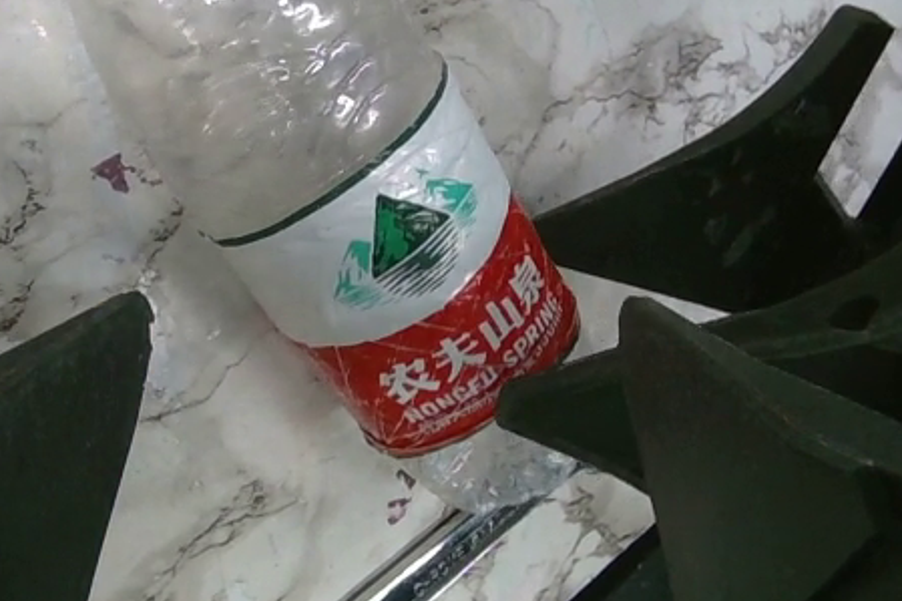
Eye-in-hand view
Question: Tell me how much farther the gripper must advance to line up with the label at (x=414, y=280). (in centimeters)
Answer: 2.1 cm

Question: Can you confirm the bottle at (x=316, y=139) lies to the right of the end effector? (Y/N)
Answer: N

Question: Teleop check — nudging the hand 2 cm forward, would it still be short of the bottle at (x=316, y=139)? (Y/N)
Answer: Y

Question: By how much, and which way, is the label at (x=414, y=280) off to the side of the gripper (centimeters)?
Answer: 0.6 cm to the right

